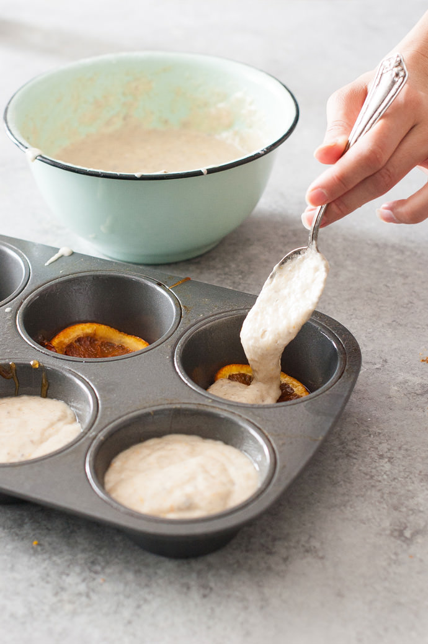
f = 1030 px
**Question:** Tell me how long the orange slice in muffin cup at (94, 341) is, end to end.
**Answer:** roughly 5.7 cm

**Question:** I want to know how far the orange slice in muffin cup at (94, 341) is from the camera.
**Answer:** roughly 57.1 cm

